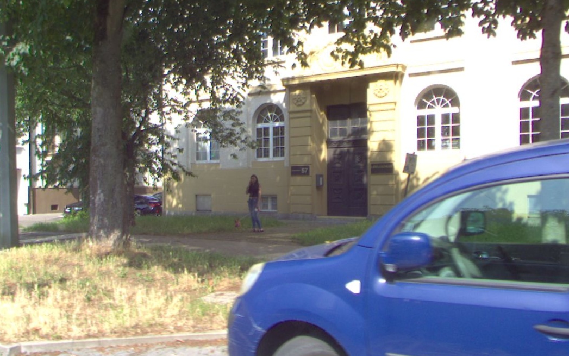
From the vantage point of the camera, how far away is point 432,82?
1948cm

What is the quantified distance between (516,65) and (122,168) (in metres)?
13.8

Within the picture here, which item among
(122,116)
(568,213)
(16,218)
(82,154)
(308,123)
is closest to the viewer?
(568,213)

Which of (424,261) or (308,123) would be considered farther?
(308,123)

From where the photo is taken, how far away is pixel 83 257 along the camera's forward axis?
29.9 ft

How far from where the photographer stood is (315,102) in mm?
21174

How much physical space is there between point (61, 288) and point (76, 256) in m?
2.30

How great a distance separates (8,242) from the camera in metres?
11.4

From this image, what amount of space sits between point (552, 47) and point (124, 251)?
23.6ft

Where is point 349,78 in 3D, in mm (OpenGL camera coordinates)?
(2347, 3550, -20377)

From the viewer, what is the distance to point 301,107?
69.6ft

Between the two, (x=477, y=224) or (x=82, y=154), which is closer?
(x=477, y=224)

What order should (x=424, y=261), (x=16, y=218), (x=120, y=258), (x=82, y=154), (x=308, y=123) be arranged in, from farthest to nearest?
(x=308, y=123), (x=82, y=154), (x=16, y=218), (x=120, y=258), (x=424, y=261)

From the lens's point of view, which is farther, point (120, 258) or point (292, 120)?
point (292, 120)

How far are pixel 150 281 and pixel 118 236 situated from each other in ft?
7.61

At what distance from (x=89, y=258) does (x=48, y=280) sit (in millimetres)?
1557

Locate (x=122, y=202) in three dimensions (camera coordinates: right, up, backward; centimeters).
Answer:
(-312, -45, -993)

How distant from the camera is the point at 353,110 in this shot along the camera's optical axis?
21.3 meters

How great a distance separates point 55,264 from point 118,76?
11.7 ft

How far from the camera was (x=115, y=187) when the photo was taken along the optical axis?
987 cm

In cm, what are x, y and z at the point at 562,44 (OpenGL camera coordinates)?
(313, 146, -652)

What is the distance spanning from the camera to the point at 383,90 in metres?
19.6

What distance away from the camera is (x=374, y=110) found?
65.2 feet
